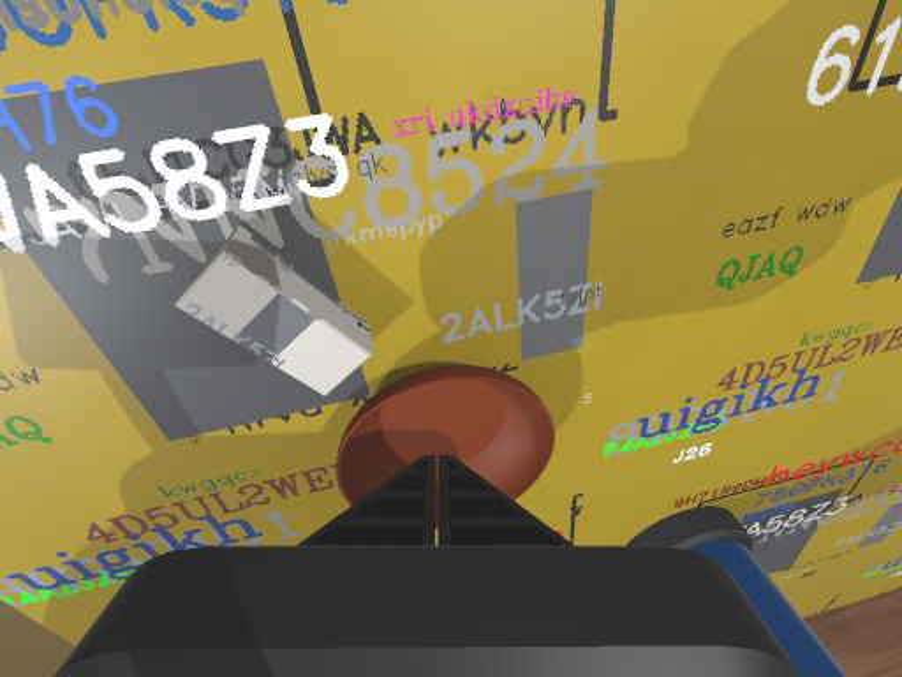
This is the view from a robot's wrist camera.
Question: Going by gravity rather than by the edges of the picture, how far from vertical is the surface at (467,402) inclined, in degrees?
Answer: ~90°

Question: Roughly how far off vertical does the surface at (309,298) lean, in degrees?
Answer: ~1°

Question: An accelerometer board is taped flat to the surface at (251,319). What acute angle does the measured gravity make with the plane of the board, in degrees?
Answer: ~90°

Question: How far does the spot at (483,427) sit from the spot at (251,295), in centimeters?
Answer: ~11.5 centimeters

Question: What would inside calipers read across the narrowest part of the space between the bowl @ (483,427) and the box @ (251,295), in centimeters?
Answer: ~1.4 centimeters

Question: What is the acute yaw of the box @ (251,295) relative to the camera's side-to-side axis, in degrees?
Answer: ~49°

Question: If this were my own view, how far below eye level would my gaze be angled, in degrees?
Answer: ~54°

